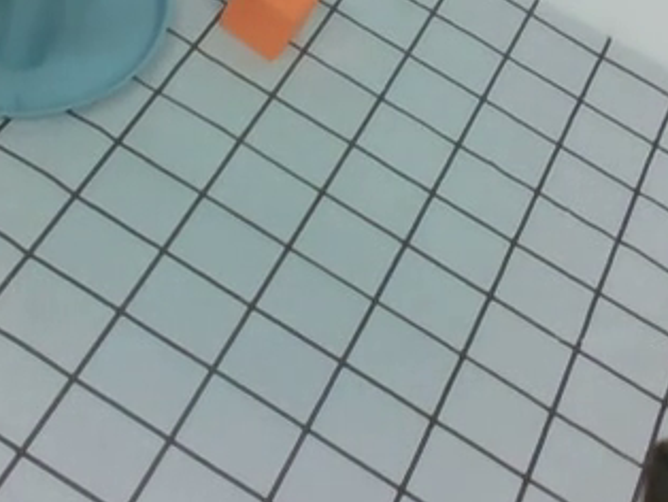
Tell me the distance between the camera and the spot at pixel (43,32). In centimetres, please. Digits only.
Answer: 58.4
what is distance of the spot at pixel (513,443) to the camera
In centimetres, please. Digits only.
Answer: 60.6
what is distance of the spot at pixel (413,262) to the camera
In centimetres, please. Digits only.
Answer: 63.6
Give an estimate of the distance between the spot at pixel (413,262) and the spot at pixel (477,22). In centimetres, please. Digits only.
Answer: 17.8
